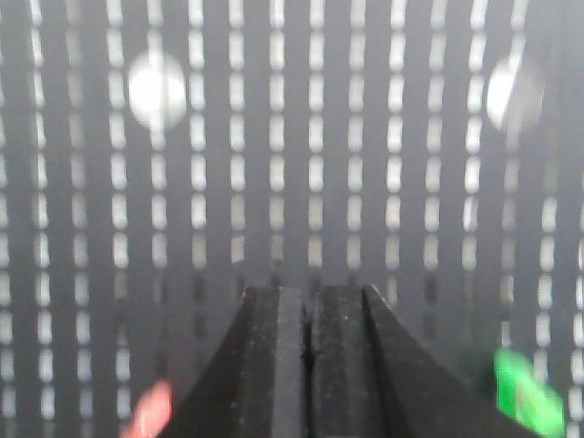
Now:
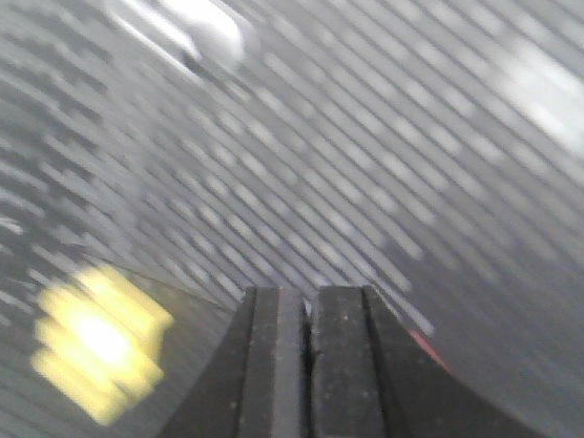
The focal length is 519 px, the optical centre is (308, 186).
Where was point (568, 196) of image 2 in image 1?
[253, 188]
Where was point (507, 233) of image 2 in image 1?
[212, 240]
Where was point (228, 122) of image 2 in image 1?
out of view
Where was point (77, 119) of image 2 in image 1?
out of view
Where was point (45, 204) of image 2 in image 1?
out of view
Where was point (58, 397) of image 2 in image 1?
out of view
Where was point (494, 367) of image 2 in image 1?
hidden
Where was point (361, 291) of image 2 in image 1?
on the gripper
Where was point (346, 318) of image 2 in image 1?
on the gripper
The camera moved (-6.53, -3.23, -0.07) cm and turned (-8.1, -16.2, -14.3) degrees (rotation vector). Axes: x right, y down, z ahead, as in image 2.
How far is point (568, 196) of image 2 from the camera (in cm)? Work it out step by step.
In image 1: (253, 188)
Lens distortion: small
Without the rotation = (253, 188) rotated by (8.1, 16.2, 14.3) degrees = (410, 119)
Disparity in x = 410 - 568 = -158 px
Pixels from centre = 410 - 308 = 102 px
Depth = (focal length * move right - pixels from centre * move ahead) / disparity = (519 * (-6.53) - 102 * (-0.07)) / (-158) = (-3389.07 - (-7.14)) / (-158) = -3381.93 / (-158) = 21.4 cm
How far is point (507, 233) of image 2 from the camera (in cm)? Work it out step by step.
In image 1: (212, 240)
Lens distortion: small
Without the rotation = (212, 240) rotated by (8.1, 16.2, 14.3) degrees = (358, 160)
Disparity in x = 358 - 507 = -149 px
Pixels from centre = 358 - 308 = 50 px
Depth = (focal length * move right - pixels from centre * move ahead) / disparity = (519 * (-6.53) - 50 * (-0.07)) / (-149) = (-3389.07 - (-3.5)) / (-149) = -3385.57 / (-149) = 22.7 cm
